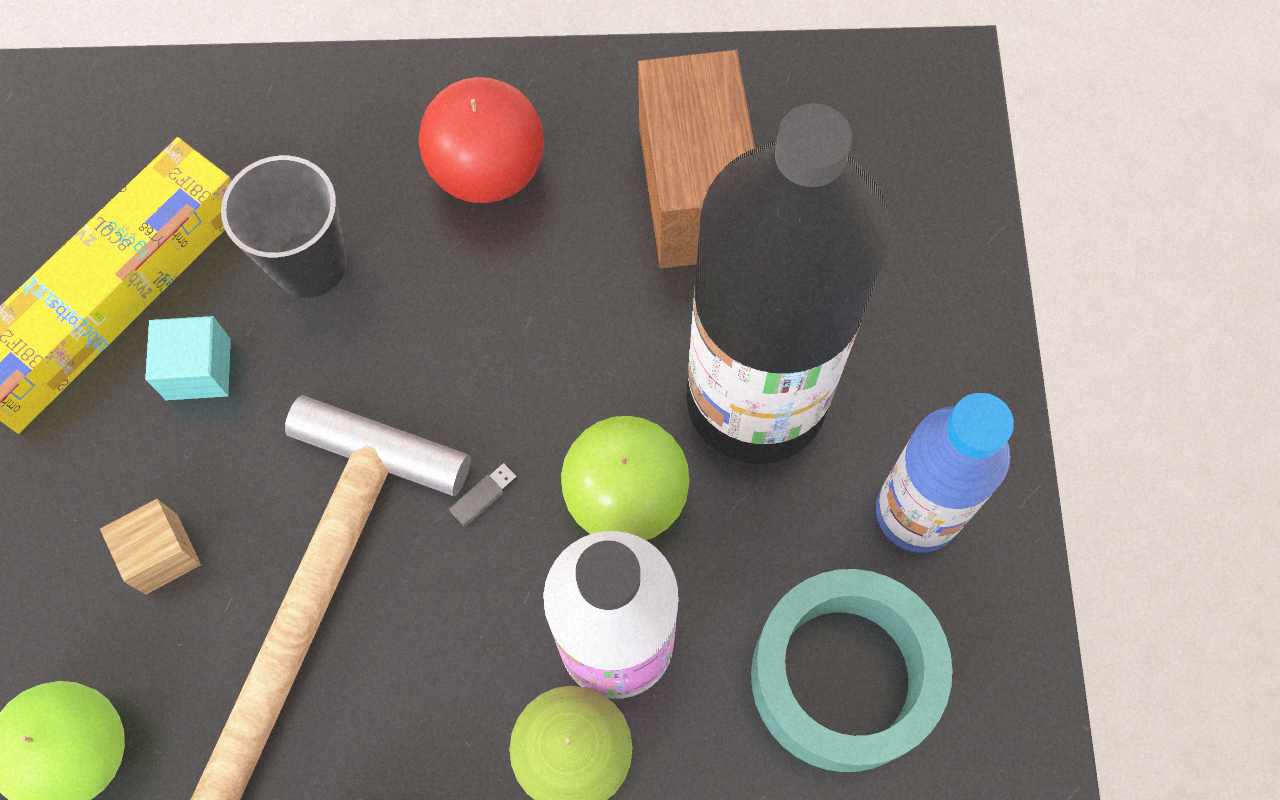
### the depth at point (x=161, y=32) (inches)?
77 in

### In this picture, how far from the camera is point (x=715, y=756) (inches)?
30 in

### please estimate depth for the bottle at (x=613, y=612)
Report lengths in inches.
25 in

